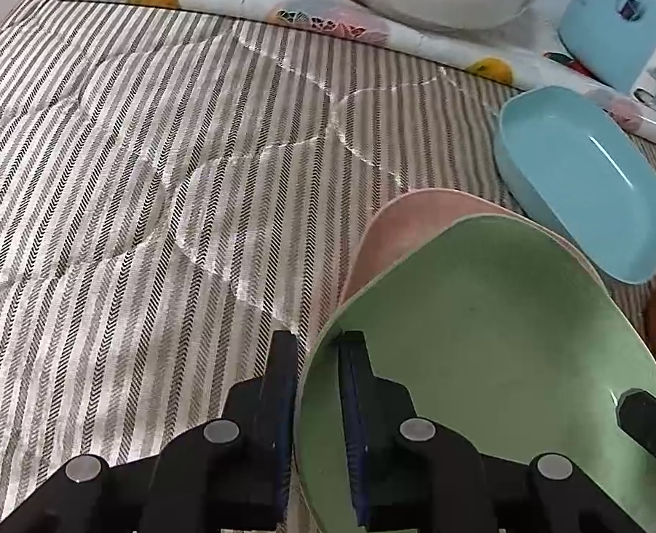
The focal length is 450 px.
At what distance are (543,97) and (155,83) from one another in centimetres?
25.4

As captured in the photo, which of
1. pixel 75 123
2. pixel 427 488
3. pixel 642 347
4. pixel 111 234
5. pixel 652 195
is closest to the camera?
pixel 427 488

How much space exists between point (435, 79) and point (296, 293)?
0.190 m

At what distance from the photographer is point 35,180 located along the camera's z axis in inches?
7.30

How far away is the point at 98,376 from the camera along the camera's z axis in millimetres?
157

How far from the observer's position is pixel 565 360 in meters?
0.165

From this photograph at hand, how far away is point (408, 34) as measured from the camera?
27.3 cm

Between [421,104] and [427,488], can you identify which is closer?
[427,488]

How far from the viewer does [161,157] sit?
0.685ft

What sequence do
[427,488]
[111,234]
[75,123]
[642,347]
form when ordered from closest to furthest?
1. [427,488]
2. [642,347]
3. [111,234]
4. [75,123]

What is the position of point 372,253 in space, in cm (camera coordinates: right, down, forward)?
(1.8, -0.5, 18.3)

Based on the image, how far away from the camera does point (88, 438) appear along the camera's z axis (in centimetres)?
14.6

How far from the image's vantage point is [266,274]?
0.638 ft

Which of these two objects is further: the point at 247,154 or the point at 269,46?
the point at 269,46

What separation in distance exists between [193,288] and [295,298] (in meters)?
0.044

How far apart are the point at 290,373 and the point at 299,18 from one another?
0.814ft

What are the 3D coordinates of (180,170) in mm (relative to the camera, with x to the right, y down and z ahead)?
(-72, -47, 208)

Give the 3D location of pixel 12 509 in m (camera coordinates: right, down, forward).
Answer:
(-0.120, 0.098, 0.123)

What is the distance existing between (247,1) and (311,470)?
273 millimetres

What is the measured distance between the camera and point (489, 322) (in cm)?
16.6

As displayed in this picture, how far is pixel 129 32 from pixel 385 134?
18.0cm

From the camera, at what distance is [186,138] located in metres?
0.217
